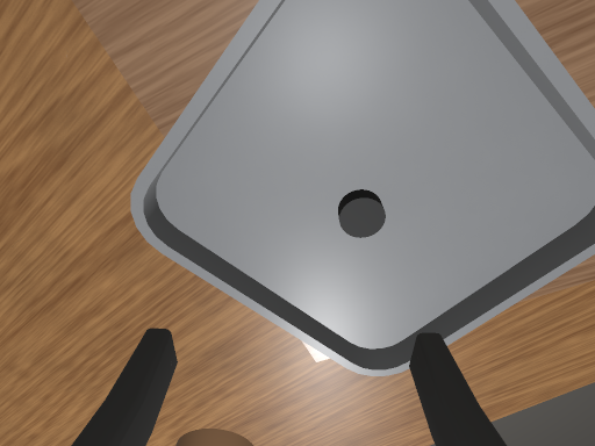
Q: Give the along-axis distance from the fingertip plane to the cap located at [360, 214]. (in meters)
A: 0.119 meters
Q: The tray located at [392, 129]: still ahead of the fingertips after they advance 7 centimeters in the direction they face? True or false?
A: true
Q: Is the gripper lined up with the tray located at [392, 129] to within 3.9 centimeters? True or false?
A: false
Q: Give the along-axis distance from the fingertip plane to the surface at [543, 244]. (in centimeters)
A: 13.0 centimeters
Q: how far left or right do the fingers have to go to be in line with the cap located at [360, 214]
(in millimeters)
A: right 40 millimeters
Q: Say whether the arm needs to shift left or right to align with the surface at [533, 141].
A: right
